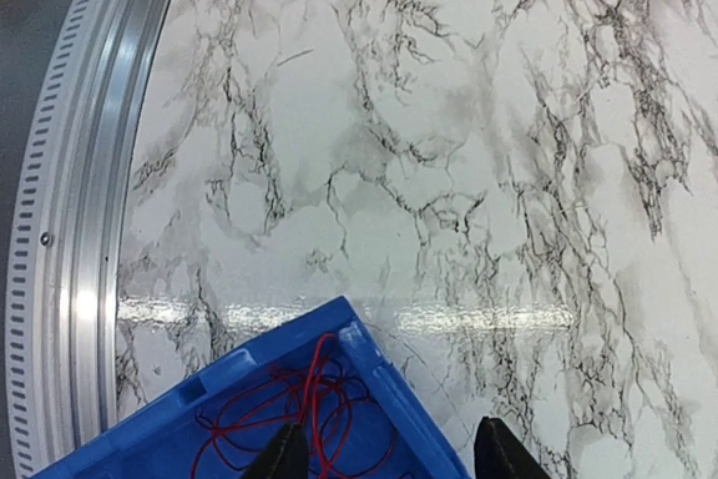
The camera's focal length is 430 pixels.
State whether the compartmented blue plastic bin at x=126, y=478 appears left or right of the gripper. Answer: left
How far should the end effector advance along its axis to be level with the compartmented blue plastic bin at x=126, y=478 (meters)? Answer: 0.065
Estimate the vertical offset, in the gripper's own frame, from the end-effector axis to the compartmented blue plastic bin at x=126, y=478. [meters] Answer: down 0.170
